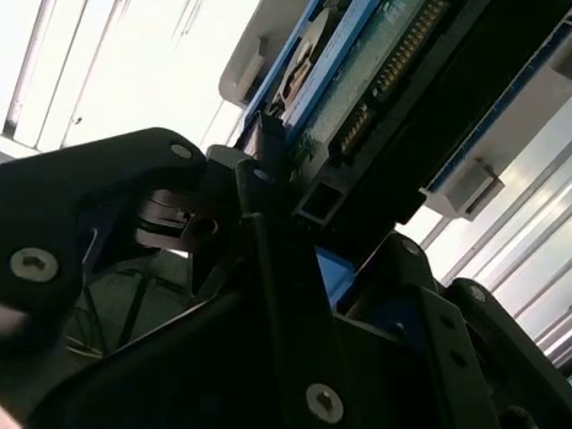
**What's the z-distance of pixel (410,336) from the camera?**
96 mm.

**Seen from the camera, which is farther off, pixel (544,156) or pixel (143,244)?**
Pixel (544,156).

**Pixel (551,72) vs pixel (228,164), which is nearer the lens?**
Pixel (228,164).

**nearer the camera? pixel (350,110) or pixel (285,12)**
Pixel (350,110).

